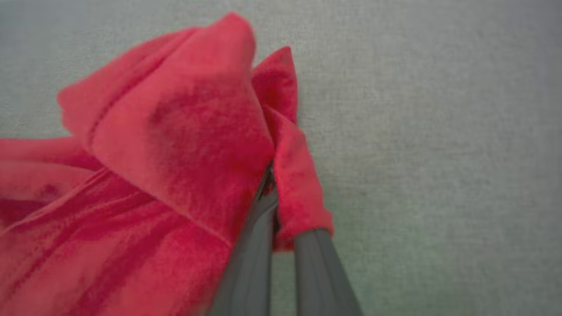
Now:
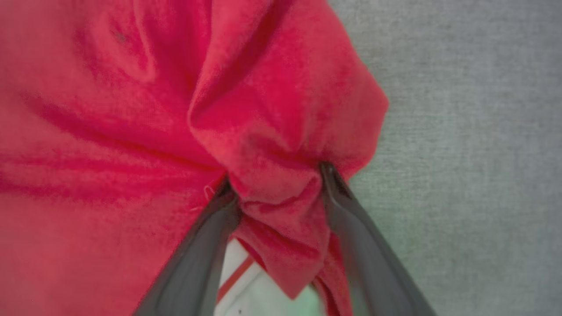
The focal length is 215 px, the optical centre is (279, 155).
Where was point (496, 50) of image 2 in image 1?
[504, 223]
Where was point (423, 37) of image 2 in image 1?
[446, 215]
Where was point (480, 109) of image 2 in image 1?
[503, 273]
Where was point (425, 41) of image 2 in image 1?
[448, 218]
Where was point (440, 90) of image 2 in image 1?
[467, 258]
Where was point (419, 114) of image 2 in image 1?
[455, 280]
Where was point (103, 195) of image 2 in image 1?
out of view
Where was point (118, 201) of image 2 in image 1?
out of view
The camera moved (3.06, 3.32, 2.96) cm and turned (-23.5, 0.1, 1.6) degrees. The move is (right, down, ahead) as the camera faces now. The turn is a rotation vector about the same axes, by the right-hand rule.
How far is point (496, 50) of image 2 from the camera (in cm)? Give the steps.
Match in image 1: (504, 223)
Lens distortion: too large to triangulate
Depth ≈ 9.0 cm
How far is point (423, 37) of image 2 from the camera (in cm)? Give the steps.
Match in image 1: (446, 215)
Lens distortion: small
Without the rotation = (446, 215) rotated by (23.5, -0.1, -1.6) degrees = (442, 121)
Parallax in y = 121 - 37 = 84 px
Pixels from centre = 121 - 155 = -34 px
Depth = (focal length * move down - pixels from centre * move ahead) / parallax = (215 * 3.32 - (-34) * 2.96) / 84 = (713.8 - (-100.64)) / 84 = 814.44 / 84 = 9.7 cm
